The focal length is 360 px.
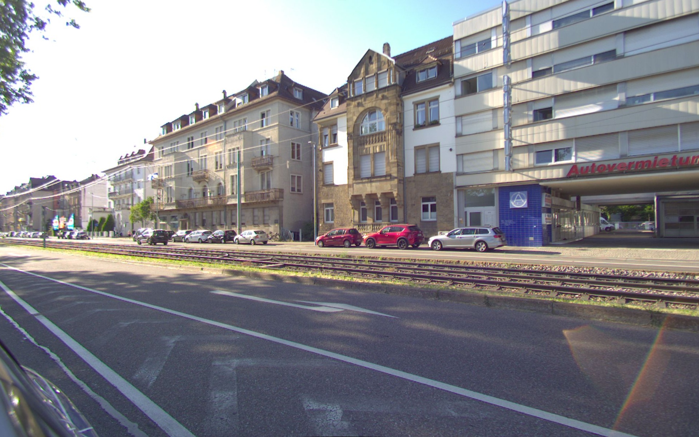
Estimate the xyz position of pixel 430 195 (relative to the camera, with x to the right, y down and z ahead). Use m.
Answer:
(6.67, -1.62, 28.09)

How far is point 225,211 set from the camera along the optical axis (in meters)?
46.5

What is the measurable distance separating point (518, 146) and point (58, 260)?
94.4 ft

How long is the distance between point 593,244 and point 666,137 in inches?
302

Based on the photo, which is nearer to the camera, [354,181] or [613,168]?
[613,168]

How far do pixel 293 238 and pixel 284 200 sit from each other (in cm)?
463

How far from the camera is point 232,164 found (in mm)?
44116

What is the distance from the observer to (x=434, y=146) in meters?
28.1

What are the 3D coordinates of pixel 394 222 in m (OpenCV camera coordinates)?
(4.22, 0.44, 30.31)

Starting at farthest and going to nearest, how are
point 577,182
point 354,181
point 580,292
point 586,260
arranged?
point 354,181 → point 577,182 → point 586,260 → point 580,292

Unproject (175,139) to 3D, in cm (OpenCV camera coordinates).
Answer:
(-2579, -1152, 5554)

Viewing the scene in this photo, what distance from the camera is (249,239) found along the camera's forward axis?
1405 inches

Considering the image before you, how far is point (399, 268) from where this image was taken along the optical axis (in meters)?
13.7

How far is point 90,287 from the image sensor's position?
33.3ft

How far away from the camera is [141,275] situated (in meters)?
12.4

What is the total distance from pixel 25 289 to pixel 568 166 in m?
26.1

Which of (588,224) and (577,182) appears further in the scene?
(588,224)

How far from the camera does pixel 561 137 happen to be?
73.3ft

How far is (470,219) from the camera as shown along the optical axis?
26.4 meters

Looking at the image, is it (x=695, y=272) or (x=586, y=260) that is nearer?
(x=695, y=272)

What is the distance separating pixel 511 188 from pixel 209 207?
122ft

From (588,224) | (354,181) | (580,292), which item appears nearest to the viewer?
(580,292)

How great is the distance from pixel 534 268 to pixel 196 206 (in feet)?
155
